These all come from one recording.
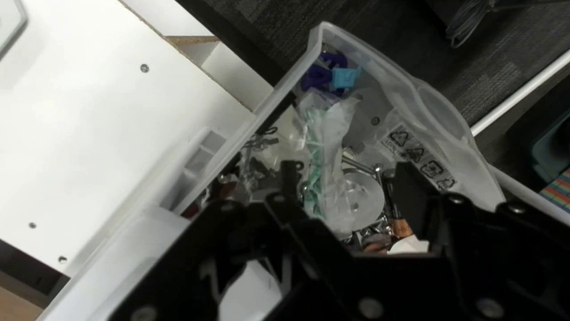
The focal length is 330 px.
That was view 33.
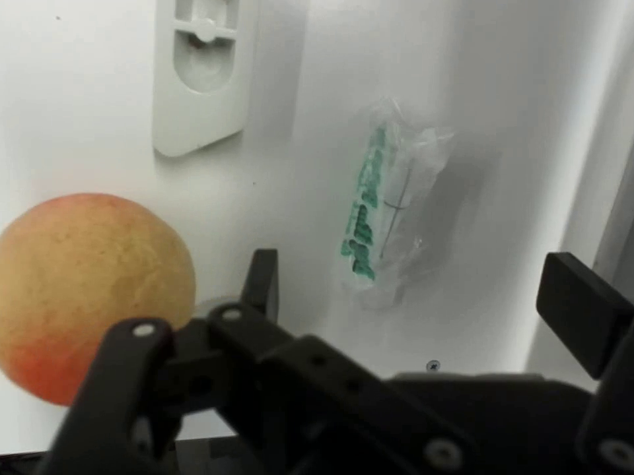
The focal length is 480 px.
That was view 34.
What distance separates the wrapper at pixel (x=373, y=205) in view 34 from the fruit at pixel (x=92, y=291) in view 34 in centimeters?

12.5 centimeters

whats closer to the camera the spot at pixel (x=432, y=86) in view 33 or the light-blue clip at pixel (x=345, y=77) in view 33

the light-blue clip at pixel (x=345, y=77) in view 33

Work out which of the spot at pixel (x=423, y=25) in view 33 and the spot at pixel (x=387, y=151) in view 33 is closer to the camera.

the spot at pixel (x=387, y=151) in view 33

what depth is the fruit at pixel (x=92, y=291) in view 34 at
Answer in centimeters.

14.9 centimeters

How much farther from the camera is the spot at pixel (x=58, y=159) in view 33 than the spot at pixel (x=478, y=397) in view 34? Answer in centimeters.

24.3 centimeters

